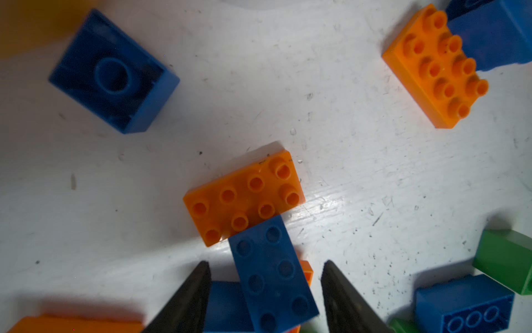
- Which edge of the image, left or right, should be trimmed inward to remove the orange lego located at [425, 58] while keeping the blue brick located at [279, 300]?
= right
- Using the usual image convention with the origin at the top-left corner, which has a smaller row index: the blue brick located at [279, 300] or the orange lego located at [425, 58]?
= the orange lego
- After swapping the positions of the orange lego located at [425, 58] and the blue brick located at [279, 300] in an editor, which side of the orange lego located at [425, 58] is the blue brick located at [279, 300] on, left or right?
= right
- Suppose the image is mirrored top-to-bottom; is the blue brick located at [279, 300] then positioned lower in it than the orange lego located at [425, 58]?
= no
